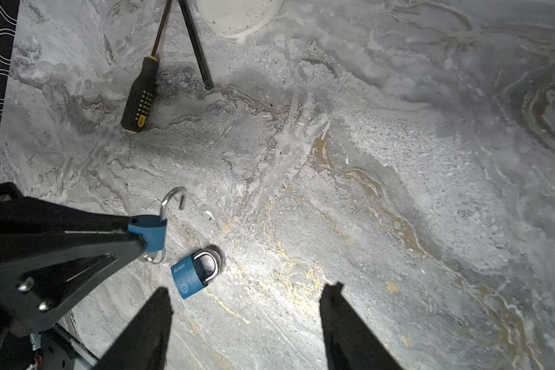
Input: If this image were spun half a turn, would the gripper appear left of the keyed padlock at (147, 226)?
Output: Yes.
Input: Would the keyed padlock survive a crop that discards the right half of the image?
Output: Yes.
